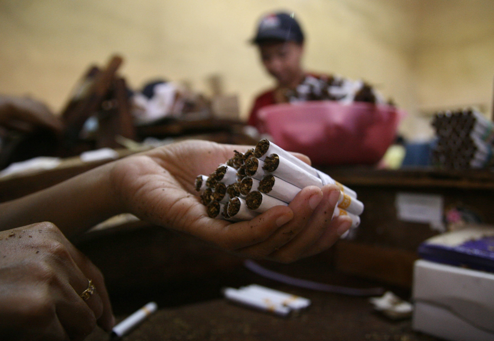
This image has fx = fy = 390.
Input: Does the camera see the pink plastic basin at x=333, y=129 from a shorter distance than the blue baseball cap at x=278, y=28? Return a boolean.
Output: true
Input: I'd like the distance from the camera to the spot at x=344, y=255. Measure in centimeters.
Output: about 125.7 centimeters
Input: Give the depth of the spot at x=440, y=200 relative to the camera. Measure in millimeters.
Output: about 1043 millimeters
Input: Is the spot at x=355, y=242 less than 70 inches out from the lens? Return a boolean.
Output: true
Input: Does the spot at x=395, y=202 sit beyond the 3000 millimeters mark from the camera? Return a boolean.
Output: false
